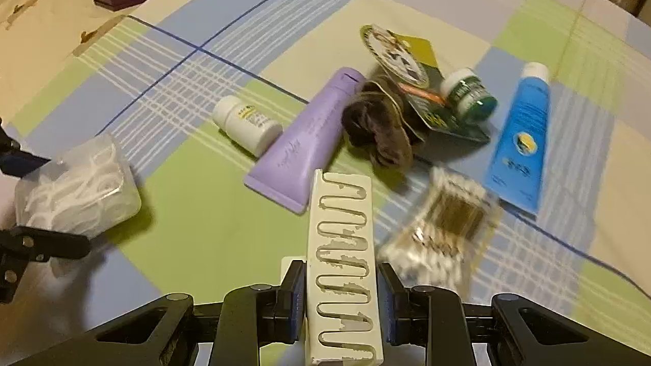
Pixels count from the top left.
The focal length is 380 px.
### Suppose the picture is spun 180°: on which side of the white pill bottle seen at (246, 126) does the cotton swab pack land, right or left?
left

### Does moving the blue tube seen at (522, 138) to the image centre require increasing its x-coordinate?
no

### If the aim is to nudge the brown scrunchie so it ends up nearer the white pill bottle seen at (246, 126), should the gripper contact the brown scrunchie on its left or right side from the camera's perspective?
right

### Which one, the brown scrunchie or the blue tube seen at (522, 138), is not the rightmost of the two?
the brown scrunchie

